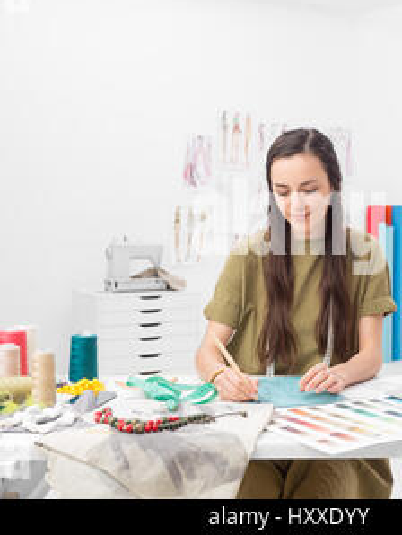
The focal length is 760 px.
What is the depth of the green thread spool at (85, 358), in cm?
194.5
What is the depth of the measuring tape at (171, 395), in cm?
168.8
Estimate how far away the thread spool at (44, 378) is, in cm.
167.8
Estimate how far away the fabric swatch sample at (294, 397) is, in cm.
171.4
